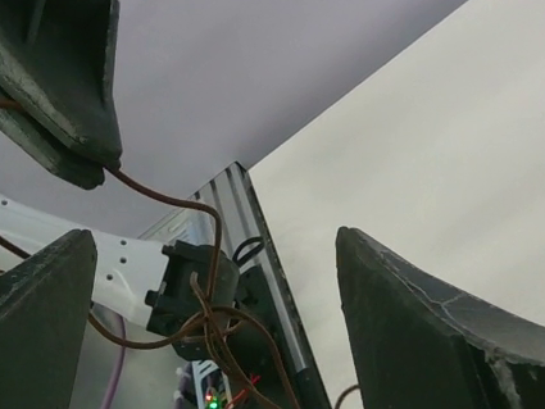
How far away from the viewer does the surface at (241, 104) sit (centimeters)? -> about 75.9 centimeters
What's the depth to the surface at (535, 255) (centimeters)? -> about 46.1 centimeters
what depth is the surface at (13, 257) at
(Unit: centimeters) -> about 44.3 centimeters
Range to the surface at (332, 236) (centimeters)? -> about 60.4 centimeters
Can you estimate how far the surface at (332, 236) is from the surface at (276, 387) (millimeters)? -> about 169 millimeters
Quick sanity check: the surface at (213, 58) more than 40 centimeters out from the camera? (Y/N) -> Y
